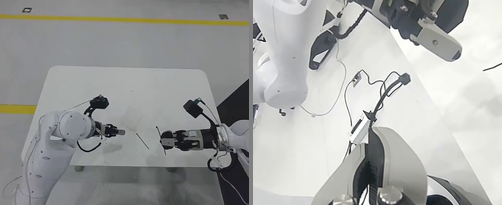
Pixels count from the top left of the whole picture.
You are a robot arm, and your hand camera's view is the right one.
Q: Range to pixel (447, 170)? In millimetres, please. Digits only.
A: 1089
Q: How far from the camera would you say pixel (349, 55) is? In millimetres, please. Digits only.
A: 2347
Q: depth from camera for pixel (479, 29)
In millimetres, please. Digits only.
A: 463
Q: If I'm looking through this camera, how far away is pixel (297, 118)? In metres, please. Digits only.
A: 2.722
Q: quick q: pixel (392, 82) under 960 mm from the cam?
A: nope
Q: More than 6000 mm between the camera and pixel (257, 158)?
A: nope
